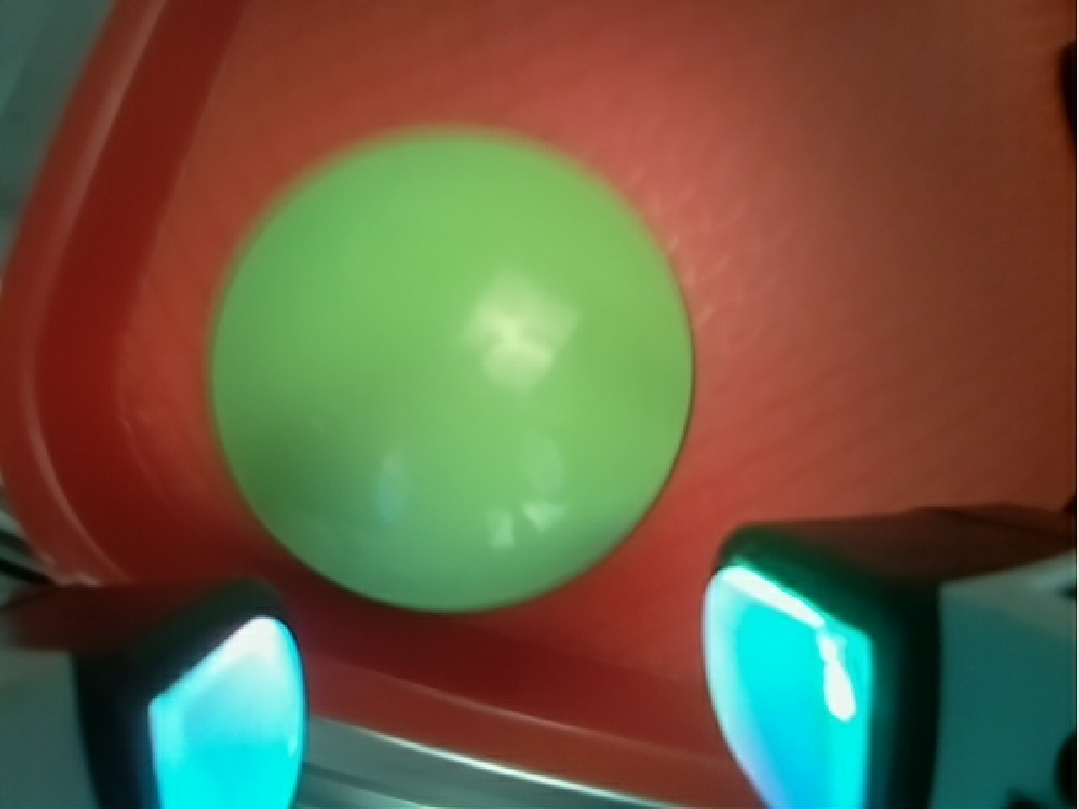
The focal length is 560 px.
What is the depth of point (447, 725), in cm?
9.8
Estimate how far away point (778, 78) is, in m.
0.118
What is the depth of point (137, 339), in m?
0.106
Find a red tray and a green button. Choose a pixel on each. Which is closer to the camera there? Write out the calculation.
Red tray: pixel (848, 172), depth ≈ 12.0 cm
Green button: pixel (450, 361), depth ≈ 7.7 cm
Comparison: 7.7 < 12.0
Answer: green button
